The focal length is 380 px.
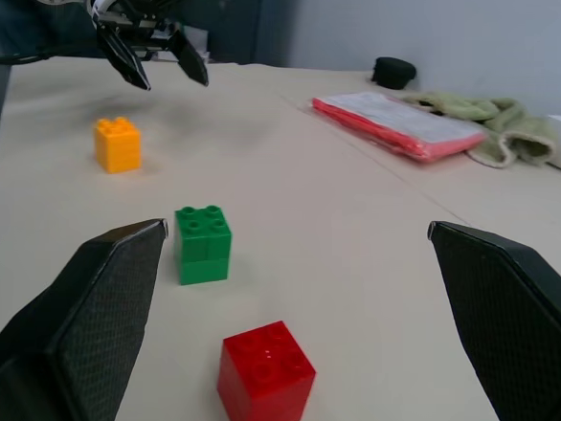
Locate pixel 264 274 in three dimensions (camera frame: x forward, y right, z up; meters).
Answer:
(0.255, -0.011, -0.043)

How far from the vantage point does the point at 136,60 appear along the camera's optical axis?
1.171ft

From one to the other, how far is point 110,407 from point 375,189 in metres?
0.355

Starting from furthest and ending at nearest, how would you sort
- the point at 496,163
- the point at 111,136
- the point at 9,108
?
the point at 496,163, the point at 9,108, the point at 111,136

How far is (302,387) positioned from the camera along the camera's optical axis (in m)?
0.156

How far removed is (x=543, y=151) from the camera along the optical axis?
21.86 inches

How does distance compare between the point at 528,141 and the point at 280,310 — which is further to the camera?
the point at 528,141

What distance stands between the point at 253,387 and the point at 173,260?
0.414 feet

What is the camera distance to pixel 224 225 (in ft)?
0.751

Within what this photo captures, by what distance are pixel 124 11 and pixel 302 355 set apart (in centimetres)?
35.5

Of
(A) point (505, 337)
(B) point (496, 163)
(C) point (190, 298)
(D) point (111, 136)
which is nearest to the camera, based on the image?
(A) point (505, 337)

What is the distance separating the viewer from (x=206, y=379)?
0.184 m

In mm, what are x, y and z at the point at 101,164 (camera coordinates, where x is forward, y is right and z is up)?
(336, -160, 42)

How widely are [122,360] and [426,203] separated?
363 millimetres

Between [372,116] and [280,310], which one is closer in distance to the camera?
[280,310]

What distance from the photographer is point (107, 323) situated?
66 millimetres

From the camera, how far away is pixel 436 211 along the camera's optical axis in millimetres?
373

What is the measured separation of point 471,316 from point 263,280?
17.8 centimetres

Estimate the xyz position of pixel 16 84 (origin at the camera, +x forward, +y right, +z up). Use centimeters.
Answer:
(46.6, -33.3, 15.9)

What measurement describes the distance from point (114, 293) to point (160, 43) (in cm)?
38.9

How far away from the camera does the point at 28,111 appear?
1.329ft

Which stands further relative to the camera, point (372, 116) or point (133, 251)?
point (372, 116)

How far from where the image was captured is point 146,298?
86mm
